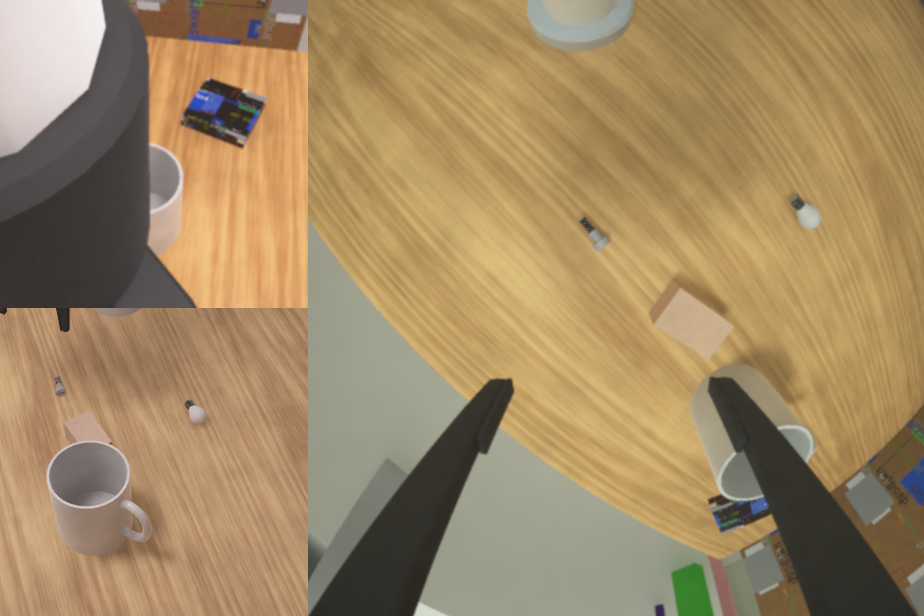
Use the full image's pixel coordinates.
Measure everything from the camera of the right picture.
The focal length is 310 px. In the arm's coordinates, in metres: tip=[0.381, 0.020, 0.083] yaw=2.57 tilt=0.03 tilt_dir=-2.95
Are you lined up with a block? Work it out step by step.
Block: at (689, 320)
Going straight down, the gripper lands at: (605, 281)
Error right in the image ≈ 0.067 m
Error up in the image ≈ -0.025 m
Image right, in the arm's axes = (cos(yaw), sin(yaw)) = (cos(2.57), sin(2.57)) = (-0.841, 0.541)
Image up, in the arm's axes = (-sin(yaw), cos(yaw)) = (-0.541, -0.841)
Move = error right × image right + error up × image up = 0.067 × (-0.841, 0.541) + (-0.025) × (-0.541, -0.841) = (-0.043, 0.057) m
New position = tip + move = (0.381, 0.020) + (-0.043, 0.057) = (0.338, 0.077) m
Distance to move = √((-0.043)² + 0.057²) = 0.071 m
Lined up (within 0.02 m)? 0.071 ≥ 0.02, so no
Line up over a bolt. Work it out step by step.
Bolt: at (595, 235)
Going straight down, the gripper lands at: (605, 281)
Error right in the image ≈ -0.008 m
Error up in the image ≈ 0.041 m
Image right, in the arm's axes = (cos(yaw), sin(yaw)) = (cos(2.57), sin(2.57)) = (-0.841, 0.541)
Image up, in the arm's axes = (-sin(yaw), cos(yaw)) = (-0.541, -0.841)
Move = error right × image right + error up × image up = -0.008 × (-0.841, 0.541) + 0.041 × (-0.541, -0.841) = (-0.015, -0.039) m
New position = tip + move = (0.381, 0.020) + (-0.015, -0.039) = (0.366, -0.019) m
Distance to move = √((-0.015)² + (-0.039)²) = 0.042 m
Lined up to begin with (within 0.02 m)? 0.042 ≥ 0.02, so no
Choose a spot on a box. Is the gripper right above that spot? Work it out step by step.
Box: at (736, 513)
Going straight down, the gripper lands at: (605, 281)
Error right in the image ≈ 0.178 m
Error up in the image ≈ -0.322 m
Image right, in the arm's axes = (cos(yaw), sin(yaw)) = (cos(2.57), sin(2.57)) = (-0.841, 0.541)
Image up, in the arm's axes = (-sin(yaw), cos(yaw)) = (-0.541, -0.841)
Move = error right × image right + error up × image up = 0.178 × (-0.841, 0.541) + (-0.322) × (-0.541, -0.841) = (0.025, 0.367) m
New position = tip + move = (0.381, 0.020) + (0.025, 0.367) = (0.406, 0.387) m
Distance to move = √(0.025² + 0.367²) = 0.368 m
Lined up (within 0.02 m)? 0.368 ≥ 0.02, so no
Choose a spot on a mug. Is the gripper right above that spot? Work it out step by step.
Mug: at (719, 444)
Going straight down, the gripper lands at: (605, 281)
Error right in the image ≈ 0.089 m
Error up in the image ≈ -0.113 m
Image right, in the arm's axes = (cos(yaw), sin(yaw)) = (cos(2.57), sin(2.57)) = (-0.841, 0.541)
Image up, in the arm's axes = (-sin(yaw), cos(yaw)) = (-0.541, -0.841)
Move = error right × image right + error up × image up = 0.089 × (-0.841, 0.541) + (-0.113) × (-0.541, -0.841) = (-0.014, 0.143) m
New position = tip + move = (0.381, 0.020) + (-0.014, 0.143) = (0.367, 0.163) m
Distance to move = √((-0.014)² + 0.143²) = 0.144 m
Lined up (within 0.02 m)? 0.144 ≥ 0.02, so no
